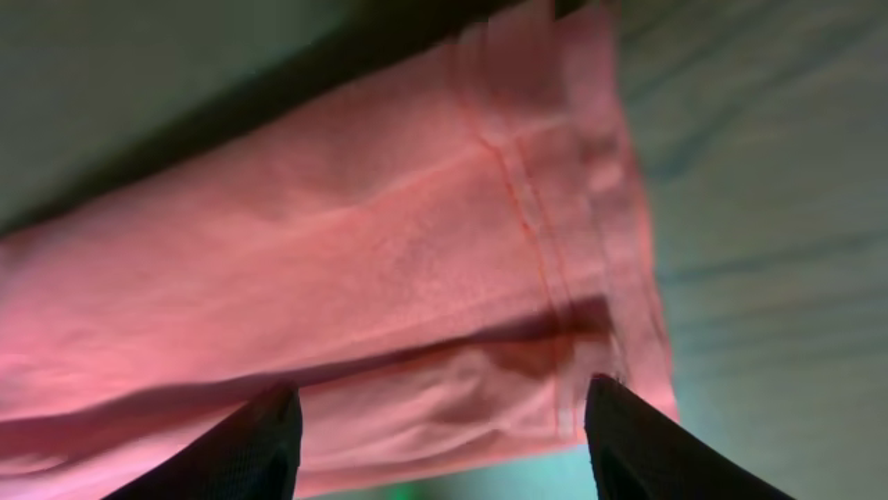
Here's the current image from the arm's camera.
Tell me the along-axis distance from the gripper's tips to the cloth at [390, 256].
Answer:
Close to 4.9 centimetres.
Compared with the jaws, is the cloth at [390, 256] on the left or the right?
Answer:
Left, I think.
